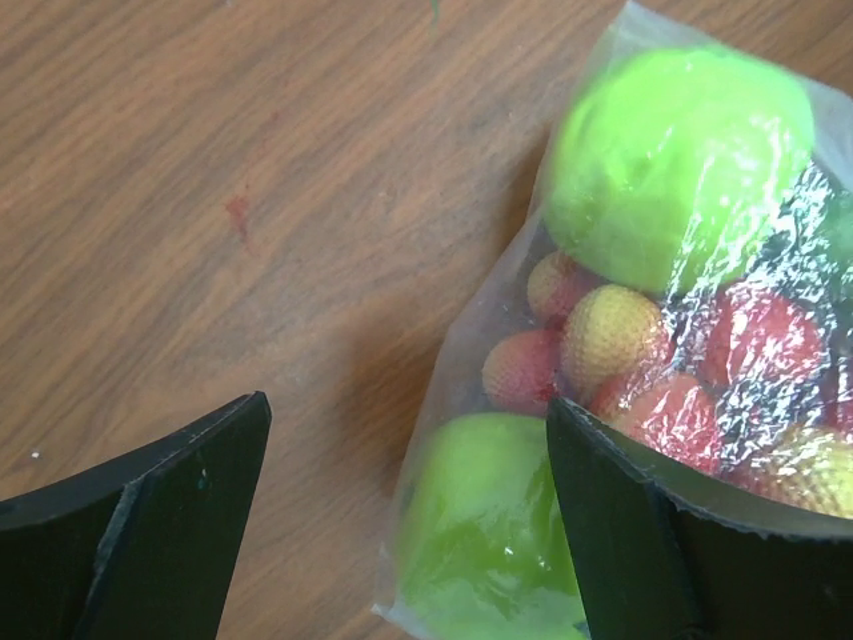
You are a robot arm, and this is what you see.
lens-to-green apple near x=487, y=520 distance: 0.145 m
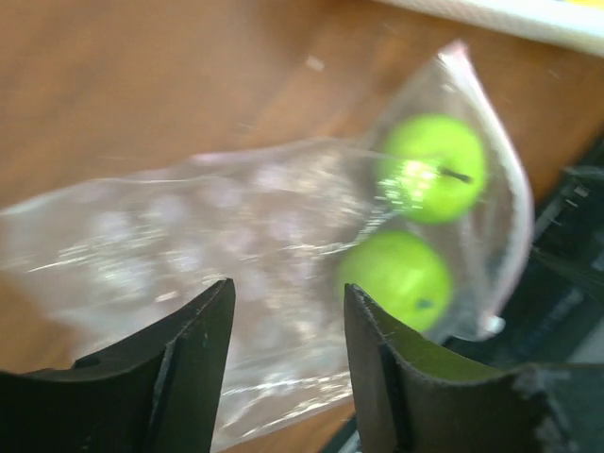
lens-to-apples near x=434, y=168 distance: 0.252 m
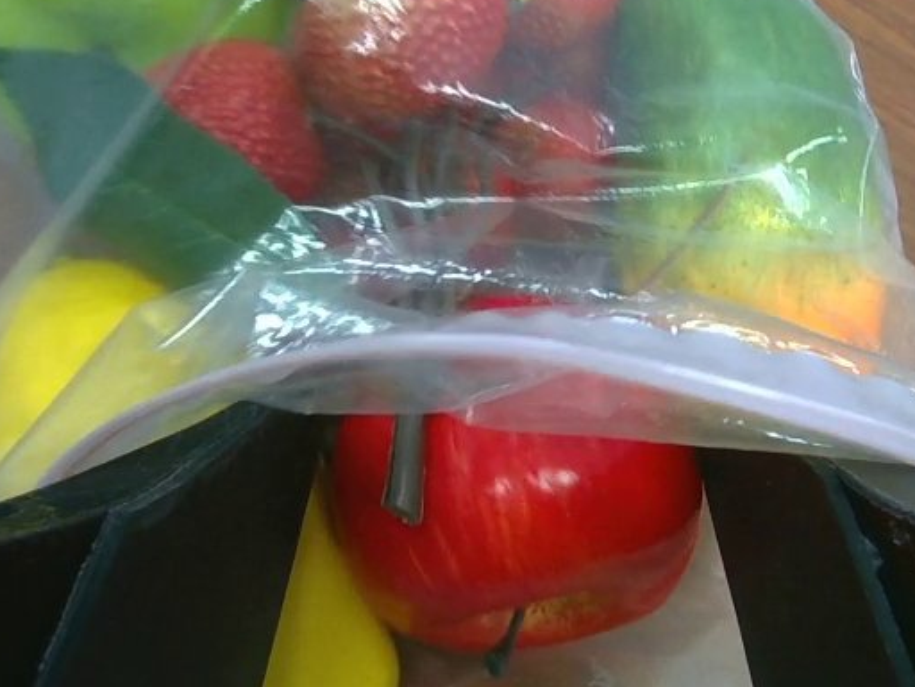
lens-to-red apple distance: 0.116 m
